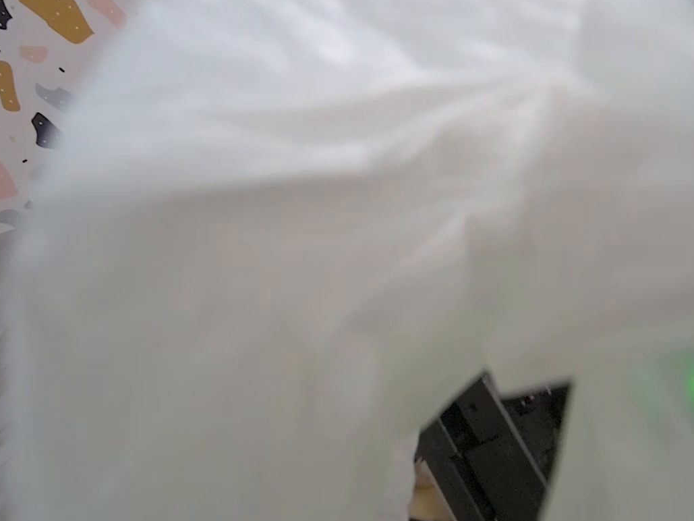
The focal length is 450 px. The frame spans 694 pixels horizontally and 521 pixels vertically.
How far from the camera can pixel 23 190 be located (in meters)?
0.63

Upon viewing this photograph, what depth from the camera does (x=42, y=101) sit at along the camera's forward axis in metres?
0.59

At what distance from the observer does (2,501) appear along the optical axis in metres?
0.32

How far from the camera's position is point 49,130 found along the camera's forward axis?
0.60m

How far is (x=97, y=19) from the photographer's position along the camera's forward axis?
56.0cm

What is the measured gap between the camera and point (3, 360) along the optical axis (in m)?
0.43
